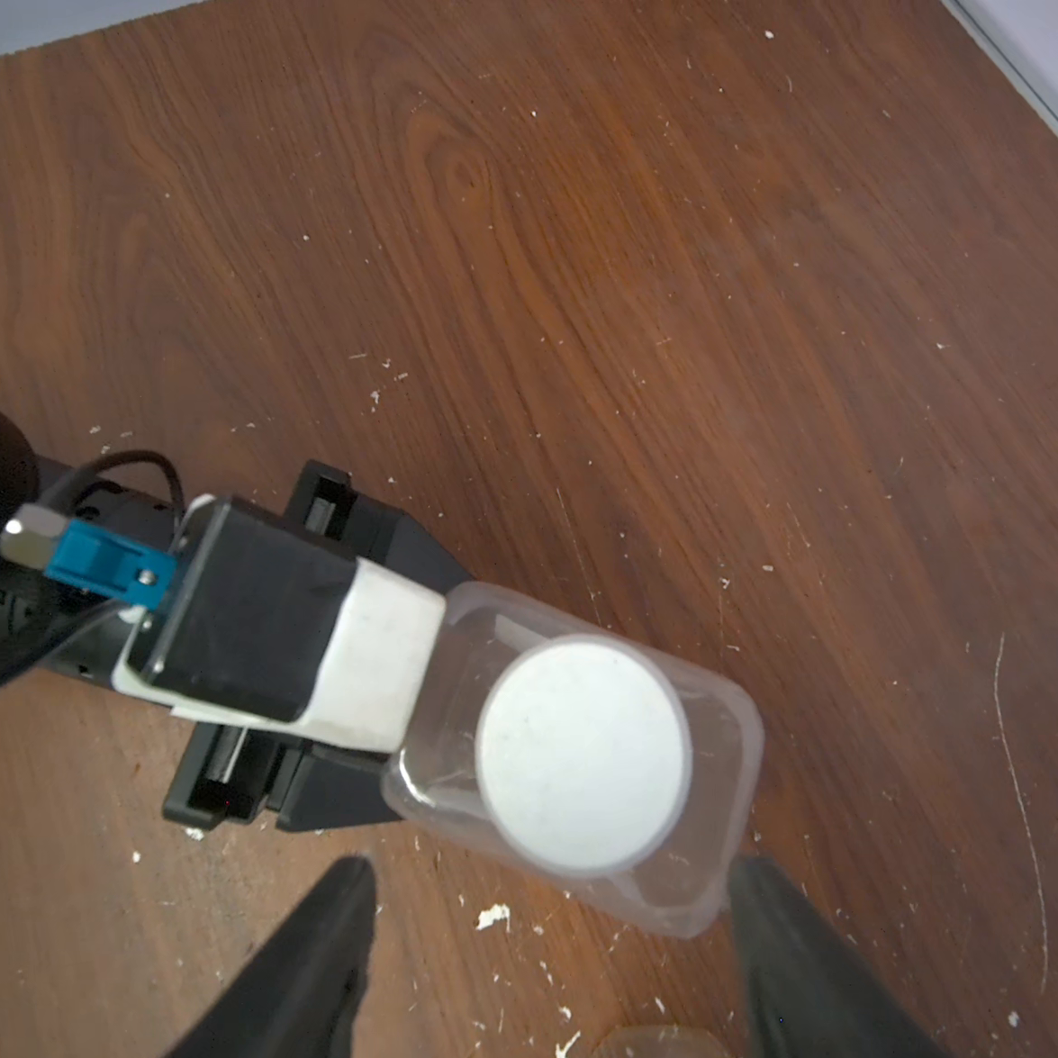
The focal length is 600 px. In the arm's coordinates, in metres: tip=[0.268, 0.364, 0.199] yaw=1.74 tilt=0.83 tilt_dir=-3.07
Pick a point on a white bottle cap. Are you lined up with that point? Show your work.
White bottle cap: pixel (584, 733)
Going straight down, the gripper lands at: (523, 878)
Offset right in the image ≈ 0.011 m
Offset up in the image ≈ 0.022 m
Image right, in the arm's axes = (cos(yaw), sin(yaw)) = (cos(1.74), sin(1.74)) = (-0.168, 0.986)
Image up, in the arm's axes = (-sin(yaw), cos(yaw)) = (-0.986, -0.168)
Move = offset right * image right + offset up * image up = 0.011 * (-0.168, 0.986) + 0.022 * (-0.986, -0.168) = (-0.024, 0.007) m
Goal = tip + move = (0.268, 0.364) + (-0.024, 0.007) = (0.244, 0.371) m
Length of the move = sqrt((-0.024)^2 + 0.007^2) = 0.025 m
Lined up (within 0.02 m)? 0.025 >= 0.02, so no
